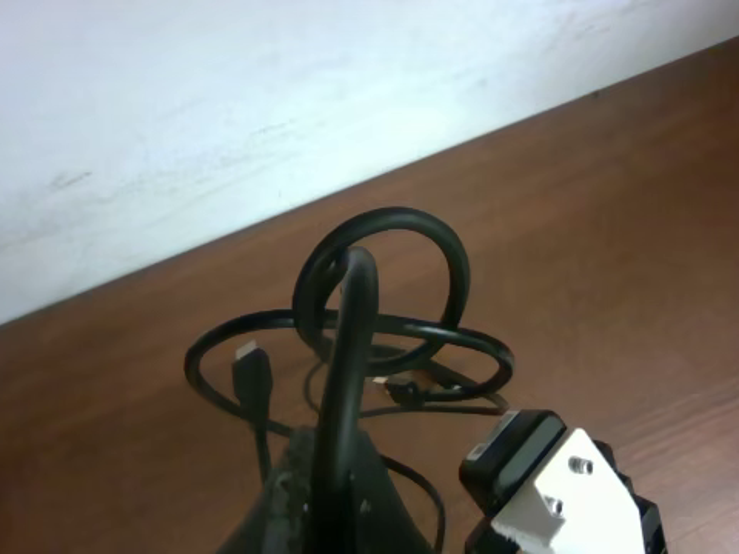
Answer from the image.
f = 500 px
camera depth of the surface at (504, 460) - 0.183 meters
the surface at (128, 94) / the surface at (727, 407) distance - 0.645 meters
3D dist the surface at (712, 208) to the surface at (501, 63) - 0.321 meters
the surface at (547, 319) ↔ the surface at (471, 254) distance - 0.113 meters
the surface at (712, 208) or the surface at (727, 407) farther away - The surface at (712, 208)
